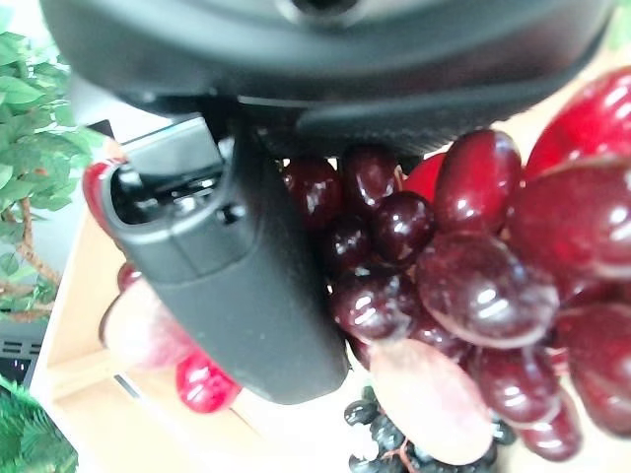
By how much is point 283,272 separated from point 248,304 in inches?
0.39

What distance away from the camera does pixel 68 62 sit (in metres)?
0.05

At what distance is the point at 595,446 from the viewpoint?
14.1 centimetres

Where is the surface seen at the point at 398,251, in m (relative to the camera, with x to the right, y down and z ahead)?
(0.023, 0.002, 0.080)

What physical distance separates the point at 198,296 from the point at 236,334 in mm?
14

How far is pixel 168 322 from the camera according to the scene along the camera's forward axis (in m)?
0.09

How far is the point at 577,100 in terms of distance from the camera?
68 millimetres

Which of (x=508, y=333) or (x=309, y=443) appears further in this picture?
(x=309, y=443)

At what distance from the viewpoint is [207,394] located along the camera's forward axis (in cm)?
9.4

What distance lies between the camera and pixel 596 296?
0.205ft

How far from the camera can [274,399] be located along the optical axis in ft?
0.29

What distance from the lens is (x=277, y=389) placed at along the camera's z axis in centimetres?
8.5

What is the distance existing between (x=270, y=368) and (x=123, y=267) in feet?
0.20

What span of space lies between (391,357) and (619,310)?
0.05 m

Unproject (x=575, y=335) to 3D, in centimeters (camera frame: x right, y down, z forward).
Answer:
(5.8, 2.0, 6.6)

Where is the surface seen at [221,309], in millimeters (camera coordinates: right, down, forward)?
(-19, 14, 63)

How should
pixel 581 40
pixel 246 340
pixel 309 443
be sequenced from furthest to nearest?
pixel 309 443, pixel 246 340, pixel 581 40

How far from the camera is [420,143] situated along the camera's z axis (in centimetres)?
8.1

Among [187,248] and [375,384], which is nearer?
[187,248]

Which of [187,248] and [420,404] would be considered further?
[420,404]

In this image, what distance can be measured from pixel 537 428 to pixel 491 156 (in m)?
0.07

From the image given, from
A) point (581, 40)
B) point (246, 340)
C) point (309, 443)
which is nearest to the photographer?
point (581, 40)
